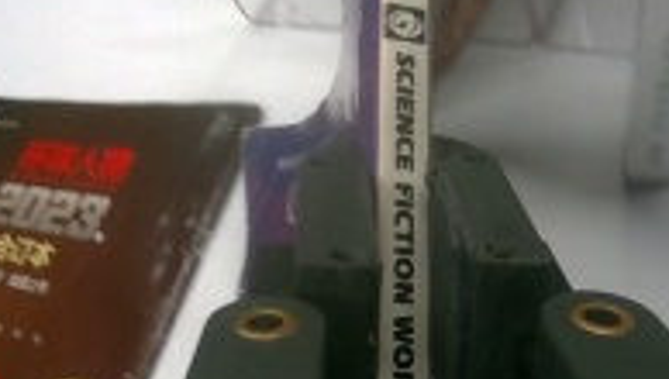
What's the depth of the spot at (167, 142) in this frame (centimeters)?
36.2
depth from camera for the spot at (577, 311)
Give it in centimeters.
7.3
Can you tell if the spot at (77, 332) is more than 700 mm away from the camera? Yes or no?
No.
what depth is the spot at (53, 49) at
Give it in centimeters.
45.5
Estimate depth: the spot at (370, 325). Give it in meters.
0.079
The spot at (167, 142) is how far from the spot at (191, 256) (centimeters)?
7.1
